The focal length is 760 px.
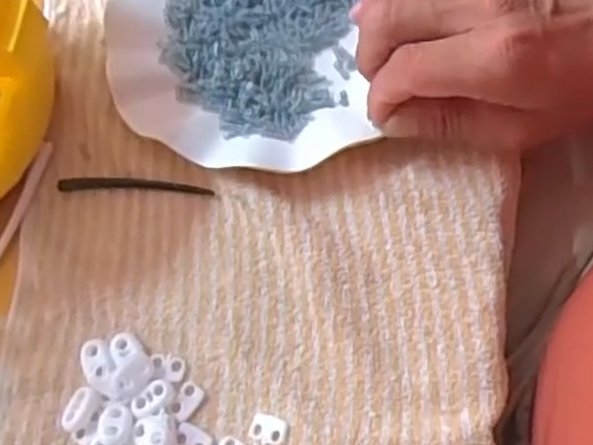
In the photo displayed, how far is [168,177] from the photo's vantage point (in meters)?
0.409

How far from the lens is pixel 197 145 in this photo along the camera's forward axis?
395 millimetres

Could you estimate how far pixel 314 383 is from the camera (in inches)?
13.98

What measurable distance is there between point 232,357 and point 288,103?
139mm

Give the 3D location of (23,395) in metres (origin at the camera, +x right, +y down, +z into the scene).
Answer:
(-0.135, 0.087, 0.377)

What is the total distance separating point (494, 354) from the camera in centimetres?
35.0

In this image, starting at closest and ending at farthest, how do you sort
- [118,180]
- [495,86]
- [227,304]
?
[495,86] < [227,304] < [118,180]

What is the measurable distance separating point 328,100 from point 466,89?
9.3 cm

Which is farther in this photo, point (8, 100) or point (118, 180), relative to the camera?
point (118, 180)

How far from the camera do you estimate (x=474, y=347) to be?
0.351 meters

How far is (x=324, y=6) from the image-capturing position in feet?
1.410

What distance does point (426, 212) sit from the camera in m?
0.379

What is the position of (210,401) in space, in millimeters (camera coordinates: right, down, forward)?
(-41, 86, 359)

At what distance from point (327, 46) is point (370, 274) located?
0.441 feet

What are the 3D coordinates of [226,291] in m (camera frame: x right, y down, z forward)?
(-0.034, 0.035, 0.380)

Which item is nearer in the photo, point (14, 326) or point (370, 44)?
point (370, 44)

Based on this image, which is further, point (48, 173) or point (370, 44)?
point (48, 173)

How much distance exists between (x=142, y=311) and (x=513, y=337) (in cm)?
20.3

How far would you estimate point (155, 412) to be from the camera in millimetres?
353

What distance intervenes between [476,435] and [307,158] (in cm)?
15.5

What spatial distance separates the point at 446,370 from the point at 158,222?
0.549 ft

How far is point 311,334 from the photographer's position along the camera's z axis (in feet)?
1.199

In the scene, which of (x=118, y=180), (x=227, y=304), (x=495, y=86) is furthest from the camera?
(x=118, y=180)
